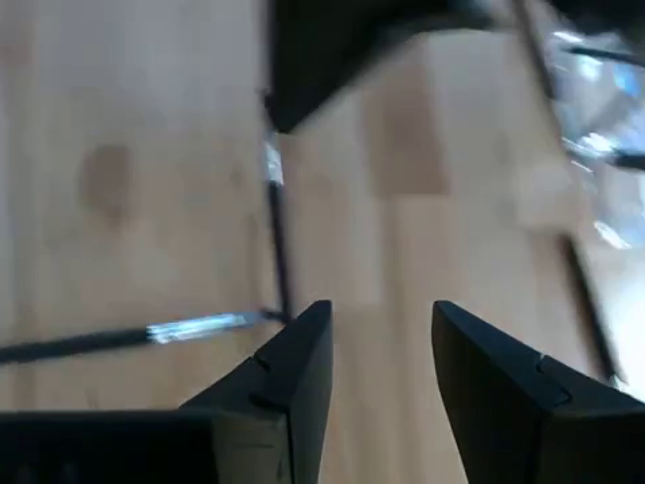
point x=36, y=211 depth estimate (m): 0.162
point x=6, y=218 distance from viewpoint (m): 0.159
point x=129, y=93 depth (from camera) (m): 0.180
true distance point x=243, y=77 to point x=6, y=218 (m): 0.107
